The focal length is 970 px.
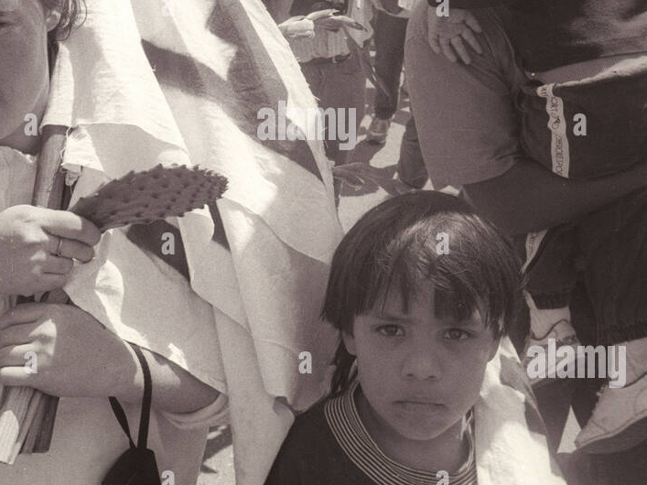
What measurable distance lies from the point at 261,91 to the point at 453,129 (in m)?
0.39

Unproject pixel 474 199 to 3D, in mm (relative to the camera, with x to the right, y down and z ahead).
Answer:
(265, -77, 1708)

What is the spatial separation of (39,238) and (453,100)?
0.79 m

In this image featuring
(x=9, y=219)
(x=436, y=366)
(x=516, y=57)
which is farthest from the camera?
(x=516, y=57)

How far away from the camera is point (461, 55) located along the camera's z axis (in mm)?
1608

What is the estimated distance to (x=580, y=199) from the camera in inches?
65.8

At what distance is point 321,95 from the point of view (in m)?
3.55

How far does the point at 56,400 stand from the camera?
47.7 inches

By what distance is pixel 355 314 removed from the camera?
140 cm

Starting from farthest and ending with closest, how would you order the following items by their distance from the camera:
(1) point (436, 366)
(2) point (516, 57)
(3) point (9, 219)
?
(2) point (516, 57)
(1) point (436, 366)
(3) point (9, 219)

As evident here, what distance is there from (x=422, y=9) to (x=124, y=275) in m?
0.73

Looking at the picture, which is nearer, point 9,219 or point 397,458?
point 9,219

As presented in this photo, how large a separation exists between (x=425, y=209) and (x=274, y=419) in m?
0.38

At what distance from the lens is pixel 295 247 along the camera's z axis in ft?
4.58

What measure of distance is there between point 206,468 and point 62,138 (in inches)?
66.0

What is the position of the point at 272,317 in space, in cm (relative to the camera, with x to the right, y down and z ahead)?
(-7, 10, 133)

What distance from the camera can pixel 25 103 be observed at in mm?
1255

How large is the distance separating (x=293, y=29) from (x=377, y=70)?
1.90 m

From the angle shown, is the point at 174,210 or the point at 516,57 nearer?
the point at 174,210

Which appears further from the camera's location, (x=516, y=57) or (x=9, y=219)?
(x=516, y=57)

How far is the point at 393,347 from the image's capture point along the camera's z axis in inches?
54.7

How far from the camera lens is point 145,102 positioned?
4.19 feet

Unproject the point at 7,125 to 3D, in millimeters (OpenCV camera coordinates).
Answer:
(-410, -151, 1246)
